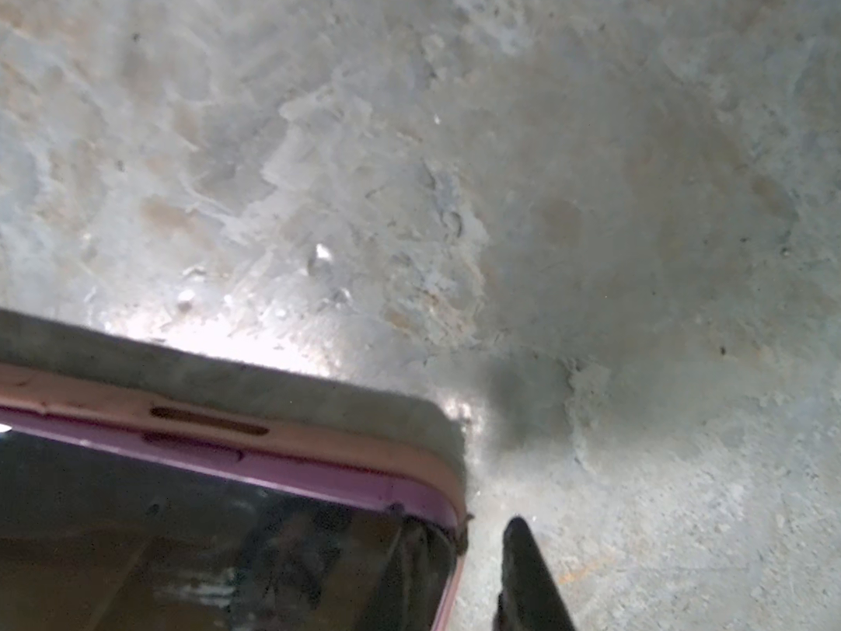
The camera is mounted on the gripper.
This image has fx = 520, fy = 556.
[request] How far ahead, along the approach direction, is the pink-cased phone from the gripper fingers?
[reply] 8 mm
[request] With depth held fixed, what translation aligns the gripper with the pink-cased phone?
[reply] Left: 16 mm, then up: 9 mm
